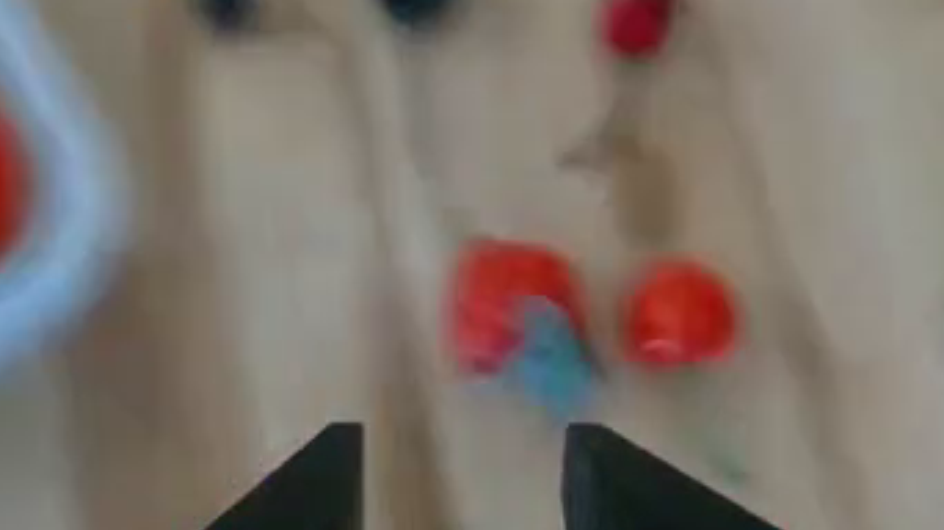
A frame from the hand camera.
If someone pokes the right side of the strawberry near (x=509, y=307) from the camera's perspective, does it slide farther or closer with respect to the small red tomato near (x=683, y=313)?
Farther.
To stop the strawberry near (x=509, y=307) from being pushed sideways into the small red tomato near (x=683, y=313), which side of the strawberry near (x=509, y=307) should a stopper go on, left or right, as the camera sees it?
Right.
